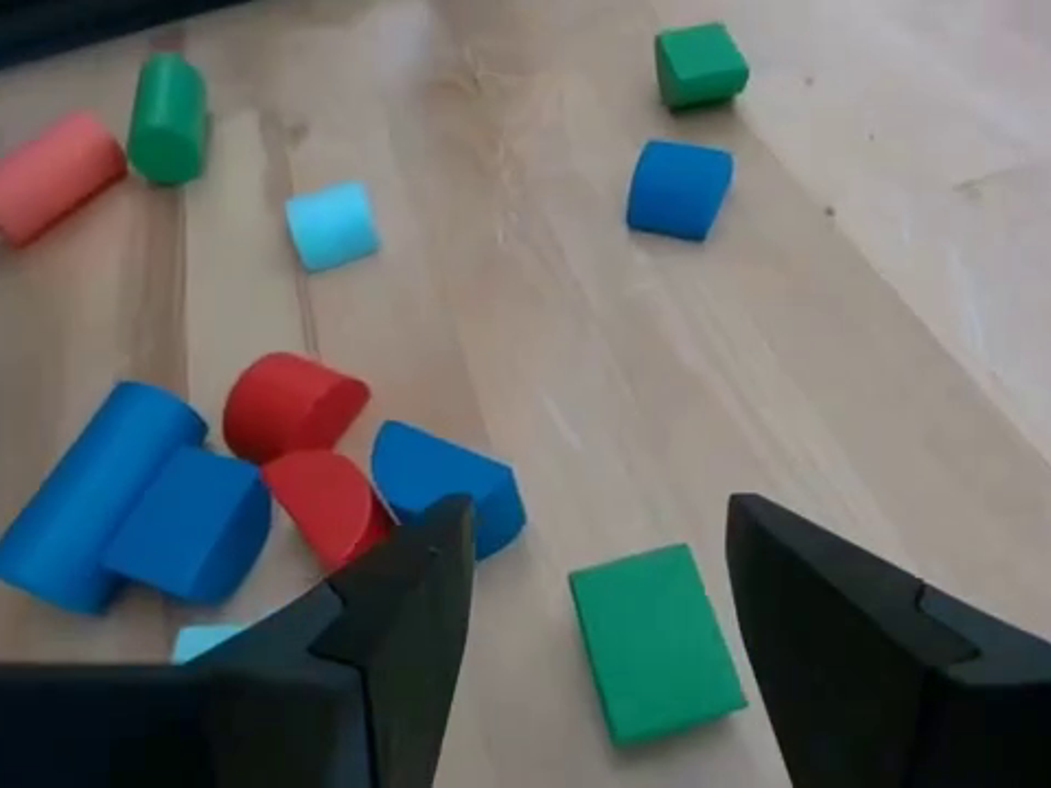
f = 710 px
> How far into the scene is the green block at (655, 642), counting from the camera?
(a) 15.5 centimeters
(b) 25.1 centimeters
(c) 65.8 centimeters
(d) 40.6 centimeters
a
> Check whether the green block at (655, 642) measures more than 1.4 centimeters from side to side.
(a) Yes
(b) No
a
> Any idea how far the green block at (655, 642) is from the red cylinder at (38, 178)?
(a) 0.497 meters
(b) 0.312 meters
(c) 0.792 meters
b
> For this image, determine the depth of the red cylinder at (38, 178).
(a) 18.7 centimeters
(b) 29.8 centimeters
b
